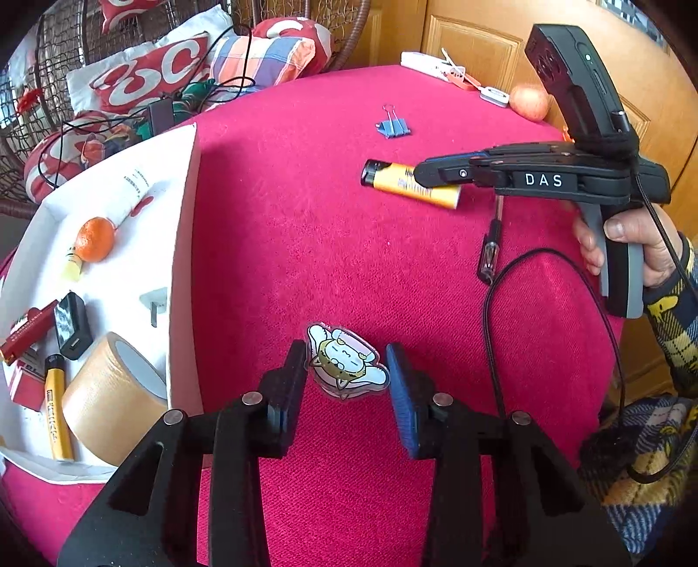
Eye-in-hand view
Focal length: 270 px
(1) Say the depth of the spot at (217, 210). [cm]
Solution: I'd estimate 19.3 centimeters.
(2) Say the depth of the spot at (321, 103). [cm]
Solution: I'd estimate 31.4 centimeters.
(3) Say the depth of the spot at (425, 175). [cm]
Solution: I'd estimate 17.1 centimeters.
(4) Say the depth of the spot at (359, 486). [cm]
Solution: I'd estimate 10.3 centimeters.
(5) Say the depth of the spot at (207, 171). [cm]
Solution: I'd estimate 22.5 centimeters.
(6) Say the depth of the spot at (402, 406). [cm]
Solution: I'd estimate 8.0 centimeters.
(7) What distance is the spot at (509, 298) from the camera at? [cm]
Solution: Depth: 15.9 centimeters.
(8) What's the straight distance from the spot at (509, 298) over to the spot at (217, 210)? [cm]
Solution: Somewhere around 22.8 centimeters.
